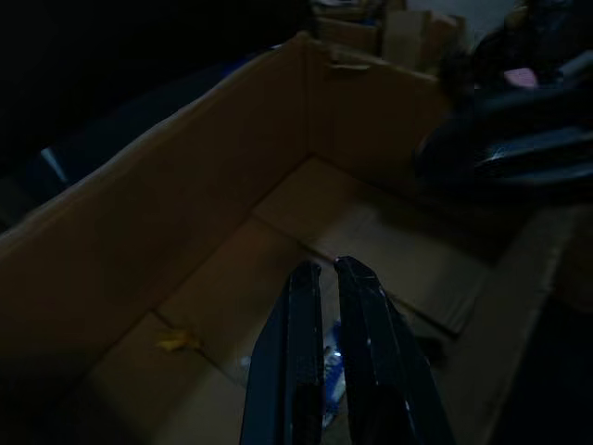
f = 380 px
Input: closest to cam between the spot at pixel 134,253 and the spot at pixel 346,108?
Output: The spot at pixel 134,253.
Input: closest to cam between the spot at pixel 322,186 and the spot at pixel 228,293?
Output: The spot at pixel 228,293.
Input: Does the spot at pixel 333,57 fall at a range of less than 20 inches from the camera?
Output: Yes.
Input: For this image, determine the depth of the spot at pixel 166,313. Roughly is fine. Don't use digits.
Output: Fourteen inches.
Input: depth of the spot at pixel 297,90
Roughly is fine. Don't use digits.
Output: Fifteen inches.
